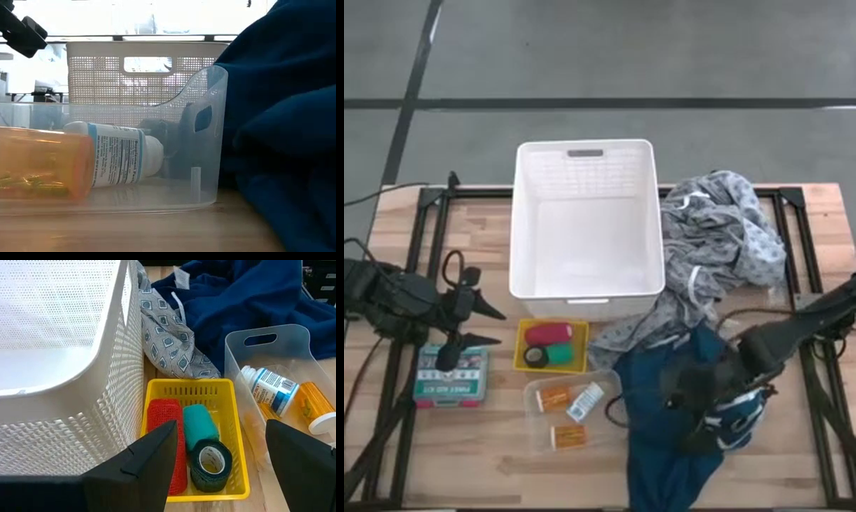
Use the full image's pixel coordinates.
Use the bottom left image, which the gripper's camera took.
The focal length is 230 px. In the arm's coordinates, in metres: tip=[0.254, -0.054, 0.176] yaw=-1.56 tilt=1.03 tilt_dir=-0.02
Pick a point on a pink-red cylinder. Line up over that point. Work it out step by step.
Pink-red cylinder: pixel (180, 463)
Where the gripper would land: (206, 501)
Gap right in the picture ≈ -0.027 m
Gap up in the picture ≈ 0.038 m
Picture right, in the arm's axes = (cos(yaw), sin(yaw)) = (cos(-1.56), sin(-1.56)) = (0.011, -1.000)
Picture up, in the arm's axes = (-sin(yaw), cos(yaw)) = (1.000, 0.011)
Move = gap right × picture right + gap up × picture up = -0.027 × (0.011, -1.000) + 0.038 × (1.000, 0.011) = (0.038, 0.027) m
Target = tip + move = (0.254, -0.054) + (0.038, 0.027) = (0.292, -0.027) m
Distance to move = √(0.038² + 0.027²) = 0.047 m
Already lined up (within 0.02 m)? 0.047 ≥ 0.02, so no
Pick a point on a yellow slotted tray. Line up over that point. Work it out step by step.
Yellow slotted tray: pixel (230, 443)
Where the gripper would land: (206, 501)
Gap right in the picture ≈ 0.032 m
Gap up in the picture ≈ 0.069 m
Picture right, in the arm's axes = (cos(yaw), sin(yaw)) = (cos(-1.56), sin(-1.56)) = (0.011, -1.000)
Picture up, in the arm's axes = (-sin(yaw), cos(yaw)) = (1.000, 0.011)
Move = gap right × picture right + gap up × picture up = 0.032 × (0.011, -1.000) + 0.069 × (1.000, 0.011) = (0.069, -0.031) m
Target = tip + move = (0.254, -0.054) + (0.069, -0.031) = (0.323, -0.085) m
Distance to move = √(0.069² + (-0.031)²) = 0.076 m
Already lined up (within 0.02 m)? 0.076 ≥ 0.02, so no
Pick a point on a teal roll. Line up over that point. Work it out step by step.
Teal roll: pixel (201, 423)
Where the gripper would land: (206, 501)
Gap right in the picture ≈ -0.005 m
Gap up in the picture ≈ 0.090 m
Picture right, in the arm's axes = (cos(yaw), sin(yaw)) = (cos(-1.56), sin(-1.56)) = (0.011, -1.000)
Picture up, in the arm's axes = (-sin(yaw), cos(yaw)) = (1.000, 0.011)
Move = gap right × picture right + gap up × picture up = -0.005 × (0.011, -1.000) + 0.090 × (1.000, 0.011) = (0.090, 0.006) m
Target = tip + move = (0.254, -0.054) + (0.090, 0.006) = (0.344, -0.048) m
Distance to move = √(0.090² + 0.006²) = 0.090 m
Already lined up (within 0.02 m)? 0.090 ≥ 0.02, so no
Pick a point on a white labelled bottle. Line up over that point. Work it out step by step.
White labelled bottle: pixel (273, 391)
Where the gripper would land: (206, 501)
Gap right in the picture ≈ 0.098 m
Gap up in the picture ≈ 0.143 m
Picture right, in the arm's axes = (cos(yaw), sin(yaw)) = (cos(-1.56), sin(-1.56)) = (0.011, -1.000)
Picture up, in the arm's axes = (-sin(yaw), cos(yaw)) = (1.000, 0.011)
Move = gap right × picture right + gap up × picture up = 0.098 × (0.011, -1.000) + 0.143 × (1.000, 0.011) = (0.144, -0.096) m
Target = tip + move = (0.254, -0.054) + (0.144, -0.096) = (0.398, -0.150) m
Distance to move = √(0.144² + (-0.096)²) = 0.173 m
Already lined up (within 0.02 m)? 0.173 ≥ 0.02, so no
